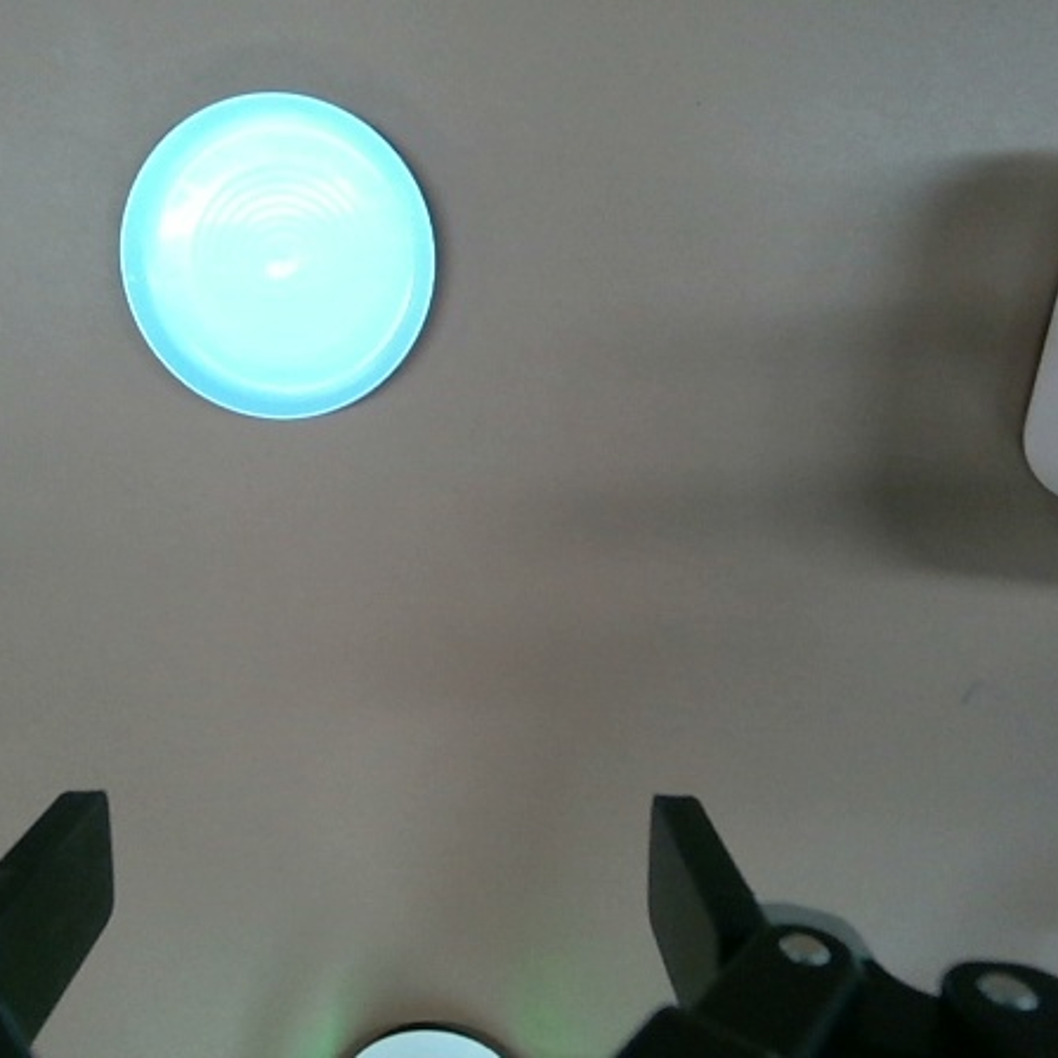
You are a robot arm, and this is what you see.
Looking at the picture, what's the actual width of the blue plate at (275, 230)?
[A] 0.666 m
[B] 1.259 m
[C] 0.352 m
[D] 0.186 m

[D] 0.186 m

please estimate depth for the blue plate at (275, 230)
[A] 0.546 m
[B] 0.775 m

[A] 0.546 m

